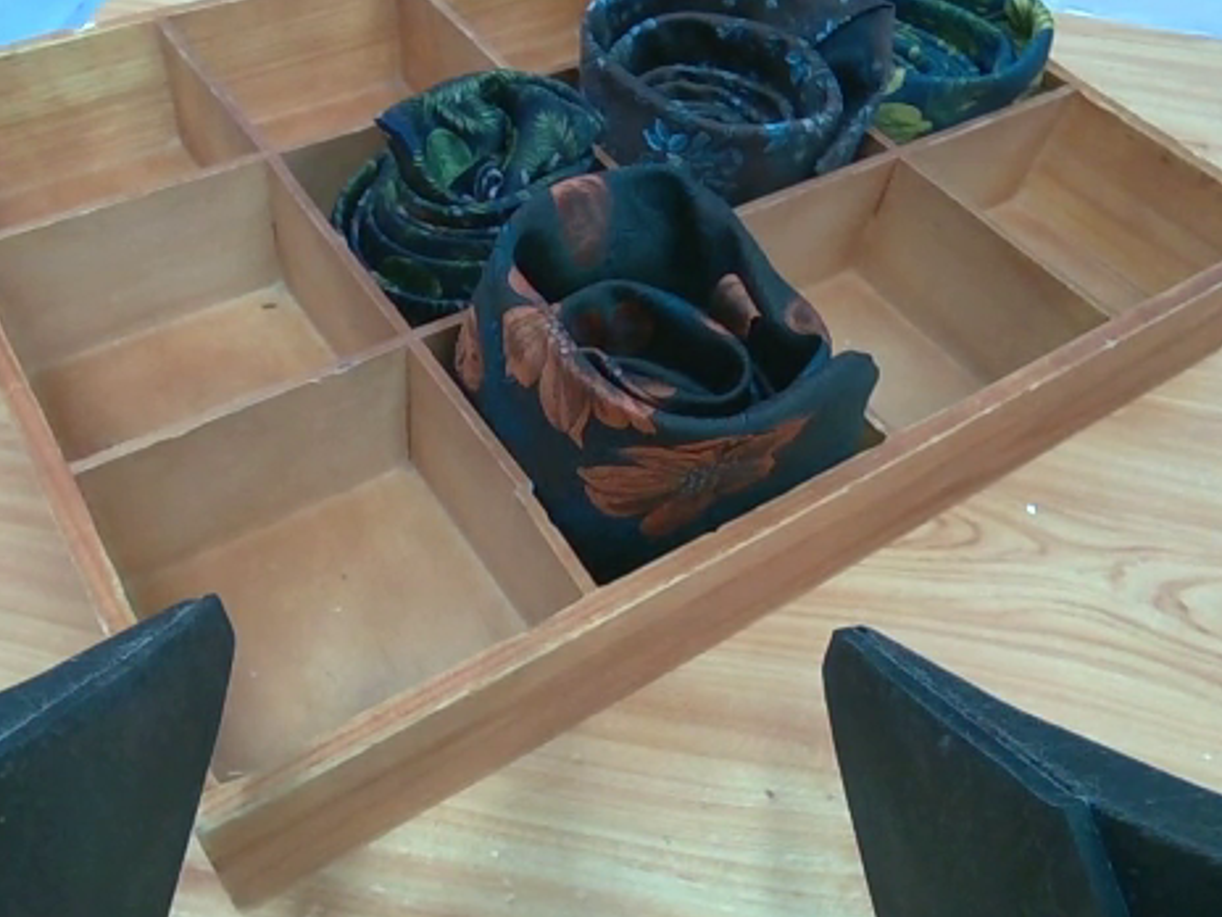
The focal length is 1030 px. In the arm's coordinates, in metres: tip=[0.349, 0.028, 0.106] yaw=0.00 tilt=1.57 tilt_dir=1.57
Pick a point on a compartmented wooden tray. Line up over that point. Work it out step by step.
Compartmented wooden tray: at (243, 430)
Where the gripper would land: (501, 877)
Error right in the picture ≈ -0.065 m
Error up in the picture ≈ 0.084 m
Picture right, in the arm's axes = (cos(yaw), sin(yaw)) = (cos(0.00), sin(0.00)) = (1.000, 0.000)
Picture up, in the arm's axes = (-sin(yaw), cos(yaw)) = (0.000, 1.000)
Move = error right × picture right + error up × picture up = -0.065 × (1.000, 0.000) + 0.084 × (0.000, 1.000) = (-0.065, 0.084) m
Target = tip + move = (0.349, 0.028) + (-0.065, 0.084) = (0.284, 0.112) m
Length of the move = √((-0.065)² + 0.084²) = 0.106 m
Lined up before moving (within 0.02 m)? 0.106 ≥ 0.02, so no
